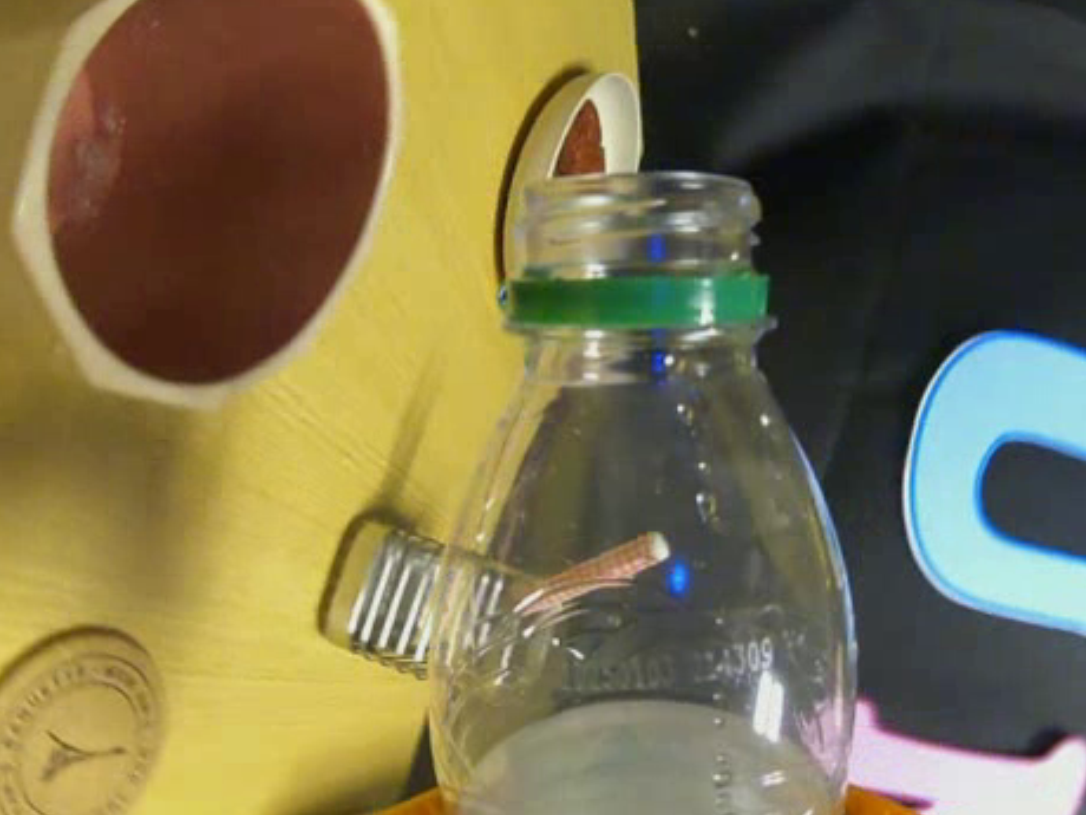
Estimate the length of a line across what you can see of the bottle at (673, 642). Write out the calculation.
True span: about 5.4 cm
Edge pixels: (433, 642), (851, 642)
Span in pixels = 851 - 433 = 418 px
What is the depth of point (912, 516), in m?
0.655
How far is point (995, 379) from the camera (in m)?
0.683
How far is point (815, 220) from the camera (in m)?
0.744
